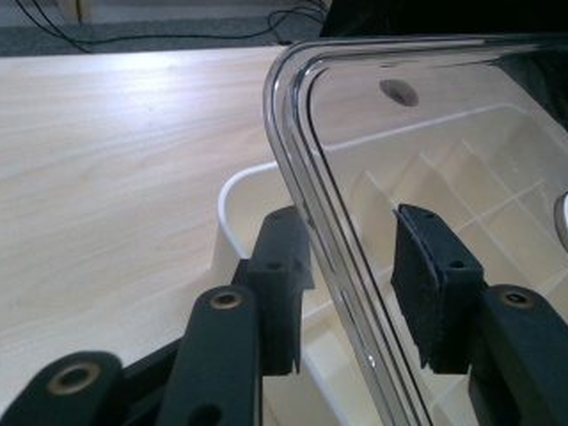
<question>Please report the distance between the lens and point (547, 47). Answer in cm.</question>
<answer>24.3</answer>
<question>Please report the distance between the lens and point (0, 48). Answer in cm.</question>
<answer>109.3</answer>
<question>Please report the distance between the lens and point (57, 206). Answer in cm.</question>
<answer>22.8</answer>
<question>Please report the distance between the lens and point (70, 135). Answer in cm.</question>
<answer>25.8</answer>
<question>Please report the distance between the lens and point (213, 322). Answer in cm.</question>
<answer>6.6</answer>
